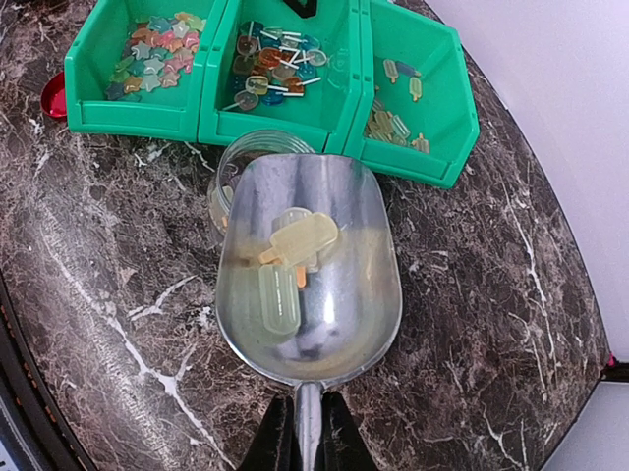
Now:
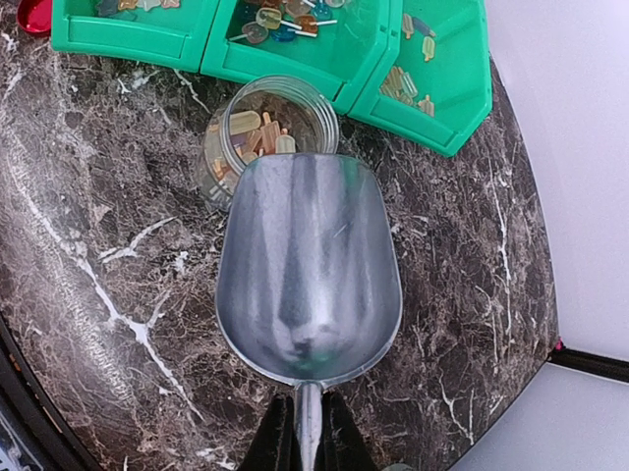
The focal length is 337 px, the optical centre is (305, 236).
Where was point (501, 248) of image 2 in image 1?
[531, 271]
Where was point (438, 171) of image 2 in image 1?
[451, 203]
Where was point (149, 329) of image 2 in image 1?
[178, 381]
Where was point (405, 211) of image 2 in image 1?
[422, 248]
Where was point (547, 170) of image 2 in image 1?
[566, 183]
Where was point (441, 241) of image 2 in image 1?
[465, 273]
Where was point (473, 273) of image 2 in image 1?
[504, 300]
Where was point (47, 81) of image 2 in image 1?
[72, 160]
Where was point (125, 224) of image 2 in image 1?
[150, 284]
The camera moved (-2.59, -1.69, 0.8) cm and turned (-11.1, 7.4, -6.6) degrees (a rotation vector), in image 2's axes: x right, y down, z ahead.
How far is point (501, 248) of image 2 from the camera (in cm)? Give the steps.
Same point in image 1: (531, 271)
Lens distortion: too large to triangulate
Estimated depth: about 42.8 cm
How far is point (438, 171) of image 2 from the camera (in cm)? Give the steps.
Same point in image 1: (451, 203)
Lens distortion: too large to triangulate
Estimated depth: about 37.6 cm
